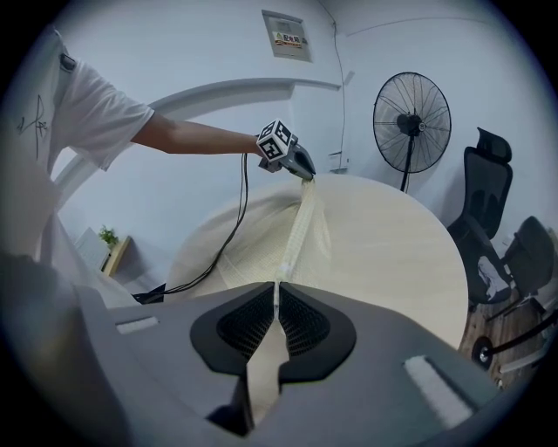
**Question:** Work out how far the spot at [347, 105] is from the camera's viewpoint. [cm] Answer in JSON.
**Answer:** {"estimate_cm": 111.0}

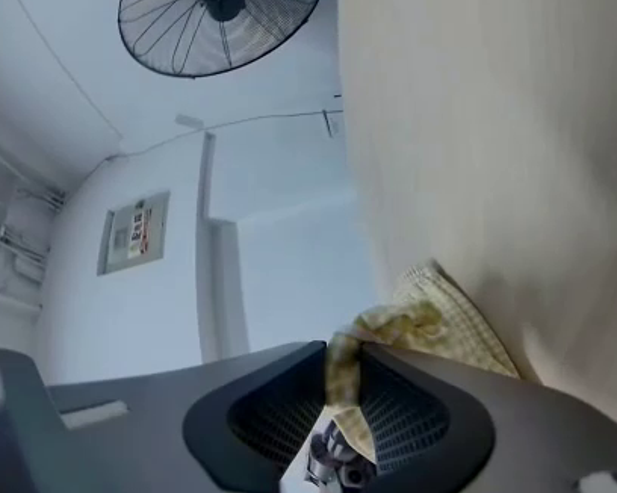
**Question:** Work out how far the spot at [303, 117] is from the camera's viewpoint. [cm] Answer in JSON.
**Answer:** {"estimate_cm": 127.2}

